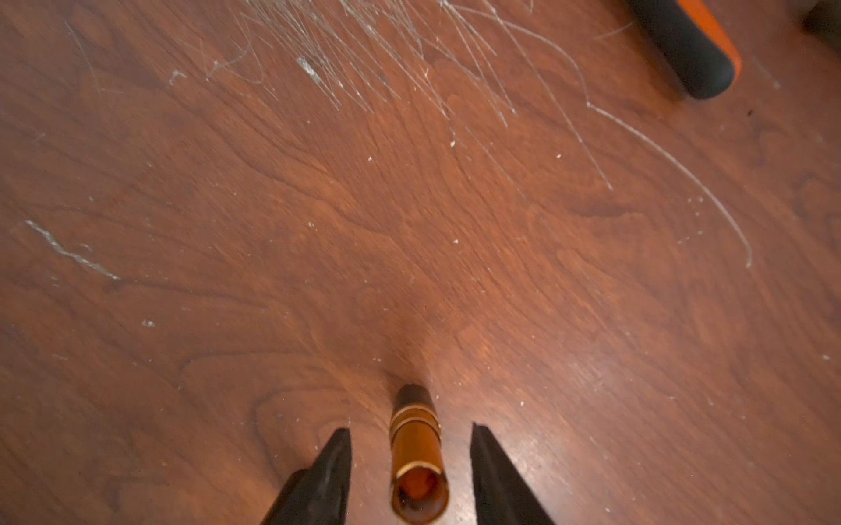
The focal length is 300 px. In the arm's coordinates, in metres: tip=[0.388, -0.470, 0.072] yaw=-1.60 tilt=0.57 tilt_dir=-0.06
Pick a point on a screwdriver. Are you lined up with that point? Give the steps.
Screwdriver: pixel (687, 35)
Where the gripper would land: (413, 394)
Gap right in the picture ~ 0.132 m
Gap up in the picture ~ 0.159 m
Picture right, in the arm's axes = (cos(yaw), sin(yaw)) = (cos(-1.60), sin(-1.60)) = (-0.029, -1.000)
Picture up, in the arm's axes = (-sin(yaw), cos(yaw)) = (1.000, -0.029)
Move = gap right * picture right + gap up * picture up = 0.132 * (-0.029, -1.000) + 0.159 * (1.000, -0.029) = (0.155, -0.137) m
Target = tip + move = (0.388, -0.470) + (0.155, -0.137) = (0.543, -0.607) m
Length of the move = sqrt(0.155**2 + (-0.137)**2) = 0.207 m
Lined up (within 0.02 m)? 0.207 >= 0.02, so no
